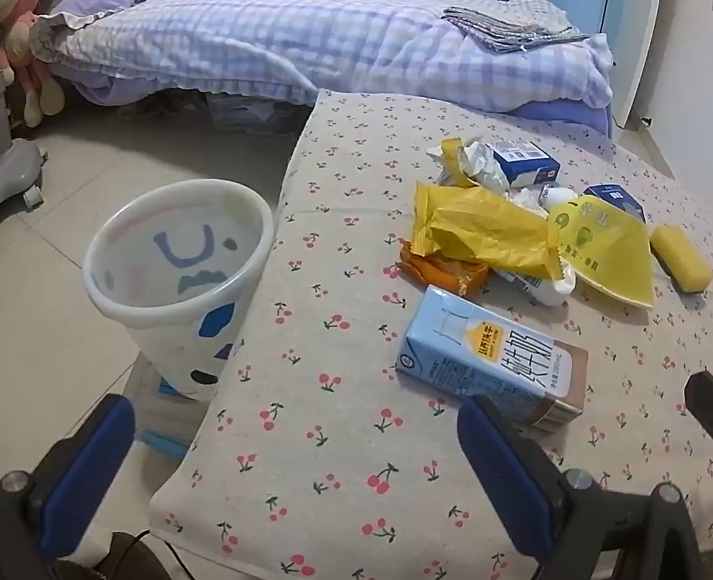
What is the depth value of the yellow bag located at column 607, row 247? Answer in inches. 11.0
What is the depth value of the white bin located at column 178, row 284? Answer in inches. 17.9
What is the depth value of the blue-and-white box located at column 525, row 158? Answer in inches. 15.8
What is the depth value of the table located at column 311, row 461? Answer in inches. 7.8
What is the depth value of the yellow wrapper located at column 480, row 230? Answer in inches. 11.0
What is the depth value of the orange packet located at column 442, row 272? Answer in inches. 11.2
